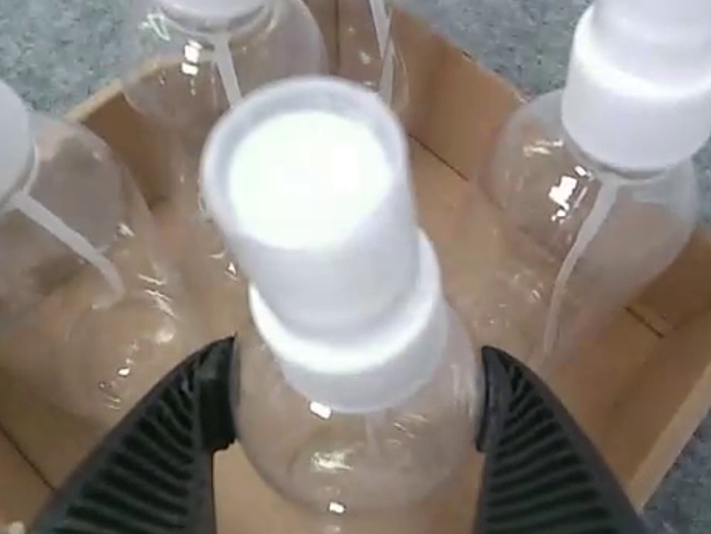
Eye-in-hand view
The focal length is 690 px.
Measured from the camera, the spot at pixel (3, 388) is 19.9 centimetres away.
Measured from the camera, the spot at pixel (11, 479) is 17.2 centimetres away.
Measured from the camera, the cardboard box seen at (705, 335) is 18.1 centimetres away.
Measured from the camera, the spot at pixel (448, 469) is 11.9 centimetres away.
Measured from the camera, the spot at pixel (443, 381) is 11.3 centimetres away.
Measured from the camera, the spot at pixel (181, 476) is 9.9 centimetres away.
